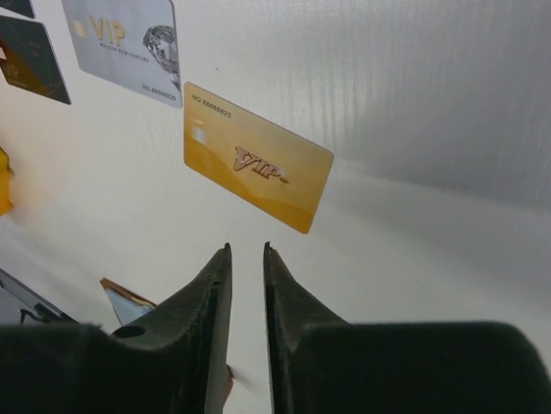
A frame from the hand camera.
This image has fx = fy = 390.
### If I'm looking through this camera, how far away is point (142, 96)?
Estimated at 21.7 centimetres.

### 21 centimetres: is point (273, 278) farther than that from the camera? (Y/N)
N

### Checking: how far is point (385, 44) from my camera right now?
The camera is 13.1 centimetres from point (385, 44).

### Can you measure point (385, 44) to point (273, 278)?
Somewhere around 8.8 centimetres.

### From the camera's point of view, is point (411, 79) or point (77, 28) farther away?
It would be point (77, 28).

### Work out how far point (350, 256) is from the camera's viewpoint.
Maybe 19.5 centimetres.

